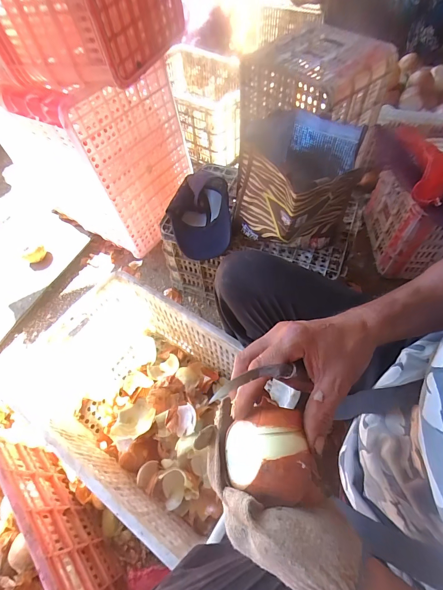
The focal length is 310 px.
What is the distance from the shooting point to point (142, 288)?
0.701m

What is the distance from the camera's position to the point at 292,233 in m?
0.678

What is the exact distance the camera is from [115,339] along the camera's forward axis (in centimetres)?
89.9

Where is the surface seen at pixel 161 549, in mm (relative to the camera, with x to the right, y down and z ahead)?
(-89, 375, 459)

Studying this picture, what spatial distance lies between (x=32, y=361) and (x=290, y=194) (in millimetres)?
740

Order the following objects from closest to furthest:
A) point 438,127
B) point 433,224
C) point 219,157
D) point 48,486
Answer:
point 48,486, point 433,224, point 438,127, point 219,157

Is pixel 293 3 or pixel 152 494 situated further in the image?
pixel 293 3

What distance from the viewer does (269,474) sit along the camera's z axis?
232 mm

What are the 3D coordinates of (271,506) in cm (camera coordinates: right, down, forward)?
(3.9, 16.2, 23.8)

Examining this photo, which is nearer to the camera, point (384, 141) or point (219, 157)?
point (384, 141)

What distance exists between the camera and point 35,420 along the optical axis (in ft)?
2.464

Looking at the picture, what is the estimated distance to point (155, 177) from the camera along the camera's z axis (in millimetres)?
878

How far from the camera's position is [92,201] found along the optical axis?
33.85 inches

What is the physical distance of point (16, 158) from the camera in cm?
96.8

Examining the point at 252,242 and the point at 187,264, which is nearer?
the point at 252,242

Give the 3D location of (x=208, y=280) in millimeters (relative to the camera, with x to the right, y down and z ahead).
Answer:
(-39, -42, 910)

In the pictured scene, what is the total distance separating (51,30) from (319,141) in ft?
1.695

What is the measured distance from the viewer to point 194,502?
2.265 ft

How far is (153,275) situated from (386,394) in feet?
2.653

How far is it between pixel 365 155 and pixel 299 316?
2.842 feet

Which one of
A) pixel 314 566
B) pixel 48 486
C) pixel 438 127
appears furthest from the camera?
pixel 438 127

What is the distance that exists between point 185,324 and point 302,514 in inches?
20.16

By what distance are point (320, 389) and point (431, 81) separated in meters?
1.037
